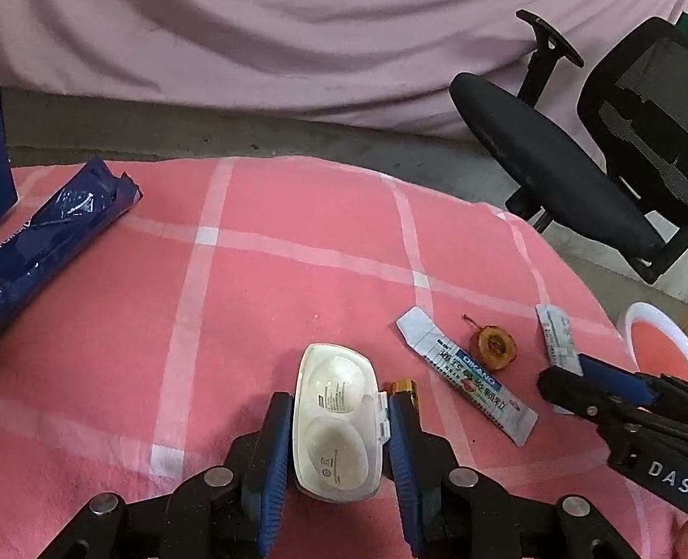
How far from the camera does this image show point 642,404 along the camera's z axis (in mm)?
156

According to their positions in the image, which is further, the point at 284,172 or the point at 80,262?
the point at 284,172

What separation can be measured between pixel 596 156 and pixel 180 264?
113.9cm

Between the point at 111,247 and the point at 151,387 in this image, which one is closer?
the point at 151,387

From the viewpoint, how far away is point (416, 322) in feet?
0.563

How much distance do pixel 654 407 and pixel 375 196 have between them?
0.205 meters

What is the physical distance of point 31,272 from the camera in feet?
0.288

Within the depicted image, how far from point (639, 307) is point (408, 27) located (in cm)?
75.4

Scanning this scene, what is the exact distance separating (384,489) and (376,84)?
0.900 m

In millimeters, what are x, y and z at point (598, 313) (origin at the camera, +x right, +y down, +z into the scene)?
(208, 24, 263)

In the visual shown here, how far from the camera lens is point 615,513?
12.2 cm

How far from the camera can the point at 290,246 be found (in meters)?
0.172

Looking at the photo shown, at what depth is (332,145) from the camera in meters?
1.039

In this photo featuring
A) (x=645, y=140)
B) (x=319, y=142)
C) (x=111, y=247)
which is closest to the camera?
(x=111, y=247)

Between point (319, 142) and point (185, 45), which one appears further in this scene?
point (319, 142)

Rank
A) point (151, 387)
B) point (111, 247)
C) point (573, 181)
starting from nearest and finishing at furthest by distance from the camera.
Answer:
point (151, 387), point (111, 247), point (573, 181)

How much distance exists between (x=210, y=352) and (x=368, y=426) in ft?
0.183

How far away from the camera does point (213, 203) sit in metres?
0.173

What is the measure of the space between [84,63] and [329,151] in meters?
0.702

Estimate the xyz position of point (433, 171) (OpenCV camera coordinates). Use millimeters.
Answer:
(274, -337, 1132)

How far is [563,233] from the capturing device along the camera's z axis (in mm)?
1428

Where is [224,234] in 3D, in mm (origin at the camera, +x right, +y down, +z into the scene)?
(-52, -20, 162)

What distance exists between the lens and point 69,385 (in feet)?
0.291
